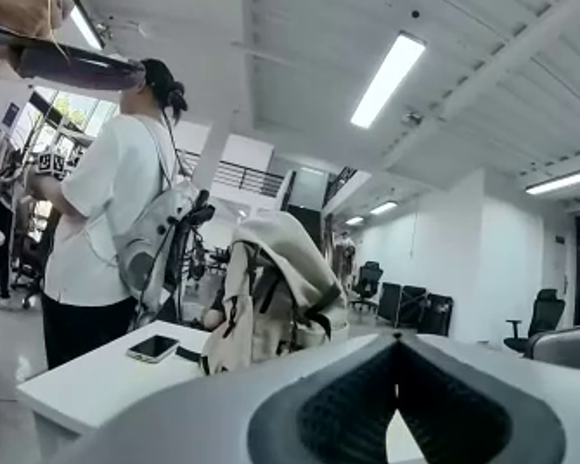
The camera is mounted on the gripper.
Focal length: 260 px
[INFO] the spot at (544,222) camera depth: 282cm
[INFO] depth reading for the backpack at (267,290): 52cm
[INFO] measured depth of the spot at (567,160): 200cm
[INFO] the spot at (437,307) range from camera: 321cm
[INFO] which farther the spot at (456,322) vs the spot at (459,92): the spot at (456,322)
[INFO] the spot at (199,168) depth estimate: 354cm
